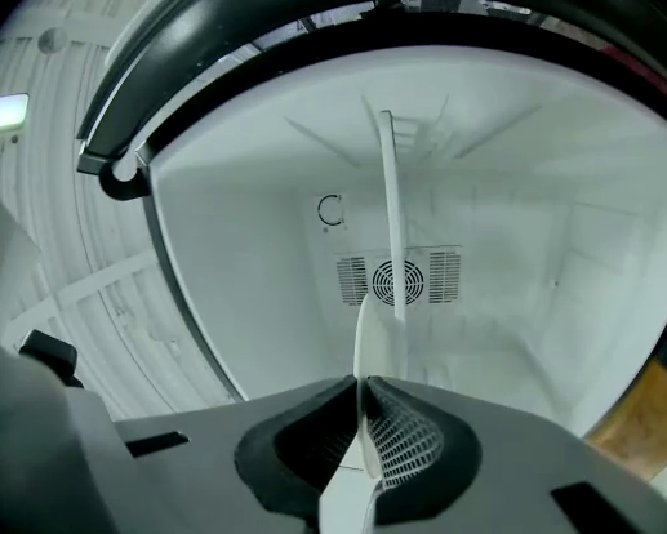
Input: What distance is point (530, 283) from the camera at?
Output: about 235 millimeters
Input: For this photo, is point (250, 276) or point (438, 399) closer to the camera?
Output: point (438, 399)
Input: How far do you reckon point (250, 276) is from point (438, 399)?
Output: about 245 millimeters
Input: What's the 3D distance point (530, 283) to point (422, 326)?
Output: about 212 millimeters
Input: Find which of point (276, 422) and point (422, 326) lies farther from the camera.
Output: point (422, 326)
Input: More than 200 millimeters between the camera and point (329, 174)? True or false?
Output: true
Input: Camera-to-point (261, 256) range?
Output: about 269 millimeters
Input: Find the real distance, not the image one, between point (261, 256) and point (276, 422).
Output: about 237 millimeters
